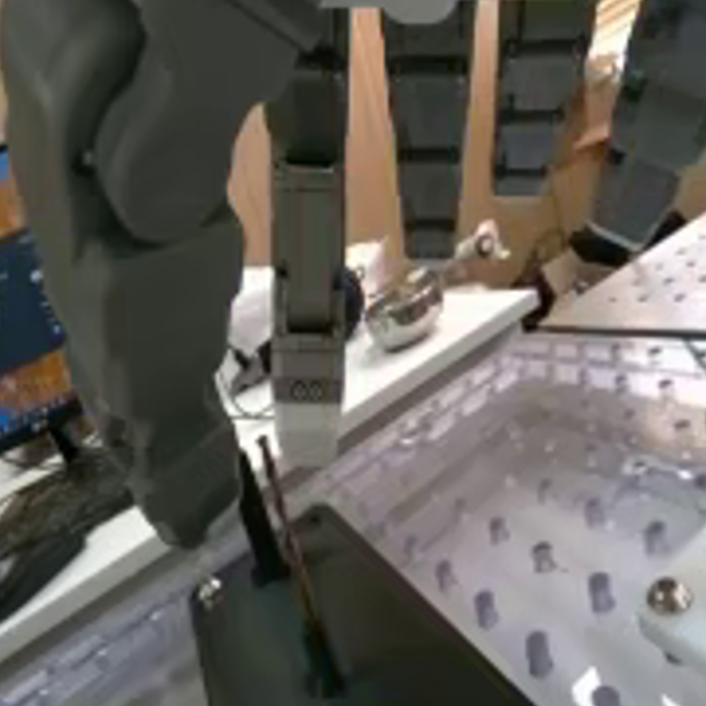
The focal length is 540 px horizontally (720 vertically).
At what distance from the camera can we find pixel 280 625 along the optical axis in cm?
18.5

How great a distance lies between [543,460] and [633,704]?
0.11m

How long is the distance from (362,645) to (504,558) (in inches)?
2.15

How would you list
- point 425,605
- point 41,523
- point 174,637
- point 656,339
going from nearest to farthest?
point 425,605 < point 174,637 < point 656,339 < point 41,523

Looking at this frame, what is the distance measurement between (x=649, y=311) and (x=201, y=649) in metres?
0.28

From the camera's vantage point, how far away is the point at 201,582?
0.789 ft

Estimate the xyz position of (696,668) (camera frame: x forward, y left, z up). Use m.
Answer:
(0.112, -0.077, -0.053)

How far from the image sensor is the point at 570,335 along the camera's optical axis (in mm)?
326

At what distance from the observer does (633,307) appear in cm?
32.5

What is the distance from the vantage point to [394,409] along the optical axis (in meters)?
0.66

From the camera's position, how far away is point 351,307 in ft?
3.09

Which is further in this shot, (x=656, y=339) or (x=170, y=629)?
(x=656, y=339)

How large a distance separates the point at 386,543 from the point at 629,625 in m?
0.11

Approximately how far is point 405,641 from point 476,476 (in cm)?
9.3

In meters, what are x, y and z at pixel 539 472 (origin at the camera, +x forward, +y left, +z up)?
(0.215, -0.077, -0.037)

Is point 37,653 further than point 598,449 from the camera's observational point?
Yes

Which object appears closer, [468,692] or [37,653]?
[468,692]

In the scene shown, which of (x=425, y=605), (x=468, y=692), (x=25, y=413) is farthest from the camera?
(x=25, y=413)

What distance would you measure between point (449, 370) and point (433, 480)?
46.0cm

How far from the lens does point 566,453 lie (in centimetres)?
21.9

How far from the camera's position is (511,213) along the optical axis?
3.17 metres

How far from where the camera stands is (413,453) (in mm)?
283

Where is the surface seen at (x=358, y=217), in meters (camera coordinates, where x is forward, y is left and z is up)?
(2.674, -0.033, 0.500)
